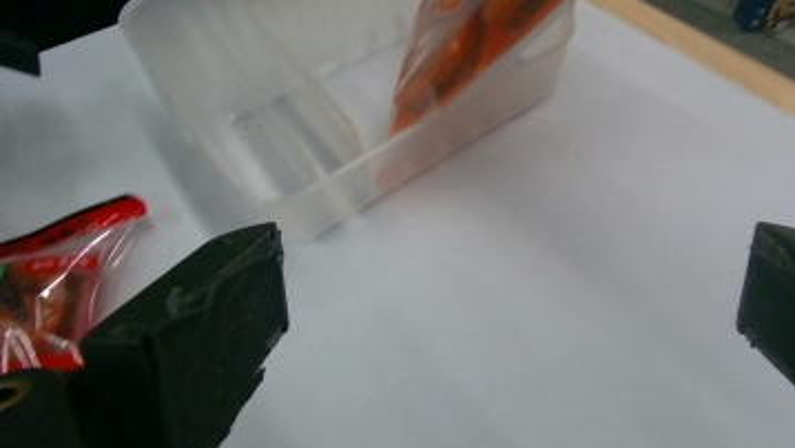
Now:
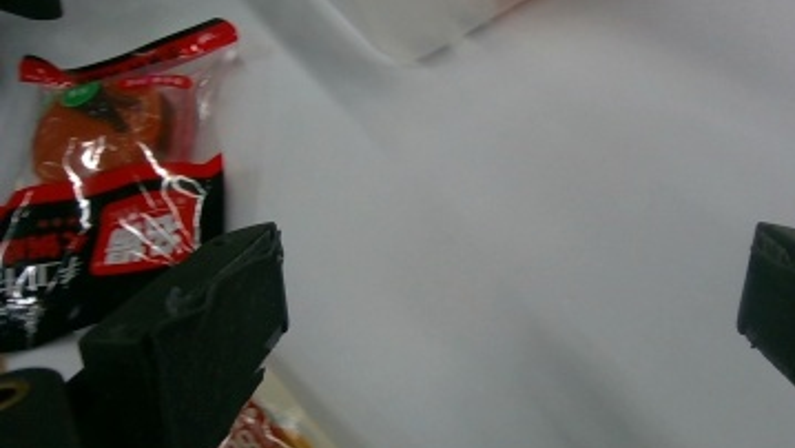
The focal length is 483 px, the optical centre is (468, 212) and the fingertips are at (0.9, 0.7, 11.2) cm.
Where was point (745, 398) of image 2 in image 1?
out of view
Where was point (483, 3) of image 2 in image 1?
[369, 189]
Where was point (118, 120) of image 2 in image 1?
[22, 307]
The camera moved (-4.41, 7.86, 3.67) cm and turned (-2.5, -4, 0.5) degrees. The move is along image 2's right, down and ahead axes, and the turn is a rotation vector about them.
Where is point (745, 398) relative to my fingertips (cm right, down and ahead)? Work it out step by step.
Match in image 1: out of view, so can't triangulate
Depth by eye ≈ 14.8 cm
Right of the camera = (x - centre x) · depth / focal length = (745 - 468) · 14.8 / 483 = 8.5 cm
Down from the camera = (y - centre y) · depth / focal length = (398 - 212) · 14.8 / 483 = 5.7 cm
From the fingertips = (right, down, depth) - fingertips = (8.5, 5.7, 14.8) - (0.9, 0.7, 11.2) = (7.6, 5.0, 3.6) cm
Between the fingers? no
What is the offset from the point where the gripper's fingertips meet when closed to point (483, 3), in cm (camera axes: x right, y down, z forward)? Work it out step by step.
Match in image 1: (369, 189)
Lens distortion: small
Corrected for the turn = (369, 189) rotated by (2.5, 4, -0.5) degrees = (403, 169)
Disparity in y = 169 - 3 = 166 px
Pixels from centre = 169 - 212 = -43 px
Depth = (focal length · move down - pixels from centre · move ahead) / disparity = (483 · 7.86 - (-43) · 3.67) / 166 = (3796.38 - (-157.81)) / 166 = 3954.19 / 166 = 23.8 cm
Right of the camera = (x - centre x) · depth / focal length = (483 - 468) · 23.8 / 483 = 0.7 cm
Down from the camera = (y - centre y) · depth / focal length = (3 - 212) · 23.8 / 483 = -10.3 cm
From the fingertips = (right, down, depth) - fingertips = (0.7, -10.3, 23.8) - (0.9, 0.7, 11.2) = (-0.2, -11.0, 12.6) cm
Between the fingers? no
